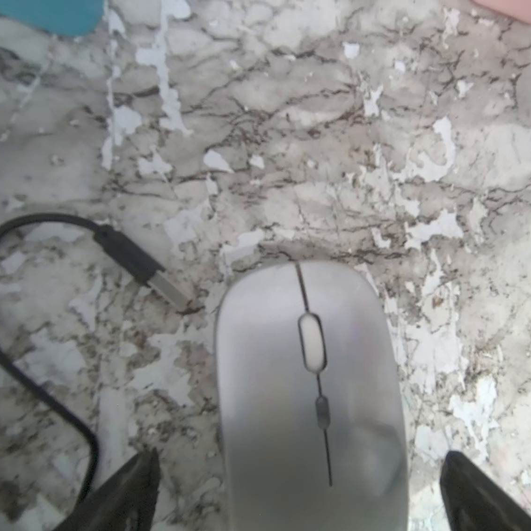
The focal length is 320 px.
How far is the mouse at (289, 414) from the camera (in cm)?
10.0
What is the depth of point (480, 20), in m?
0.134
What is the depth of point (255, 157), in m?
0.111
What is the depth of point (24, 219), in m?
0.091
